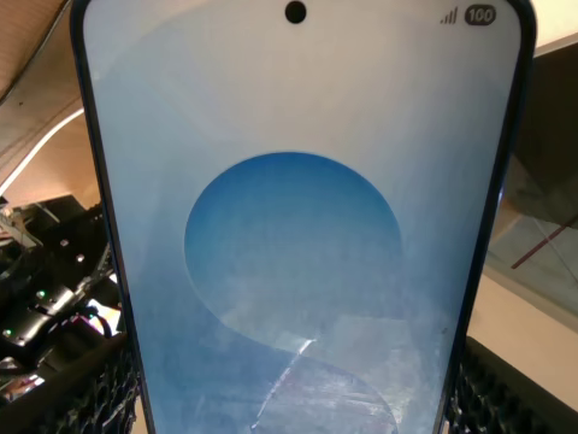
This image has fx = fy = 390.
(1) Measure the spot at (80, 148) to the spot at (377, 175), straight line.
Options: 1658 mm | 775 mm | 362 mm
Solution: 775 mm
(2) The spot at (560, 356) closer than 650 mm to the lens?
Options: Yes | No
Solution: No
(3) The spot at (472, 54) to the spot at (153, 330), how far?
Options: 41 mm | 188 mm | 403 mm | 87 mm
Solution: 87 mm
(4) What is the distance between the camera and the spot at (236, 336)?
Options: 91 mm | 354 mm | 179 mm | 699 mm
Solution: 91 mm
(5) Along the viewing direction, how far away is the spot at (377, 175)?
Options: 183 mm | 118 mm | 76 mm
Solution: 76 mm
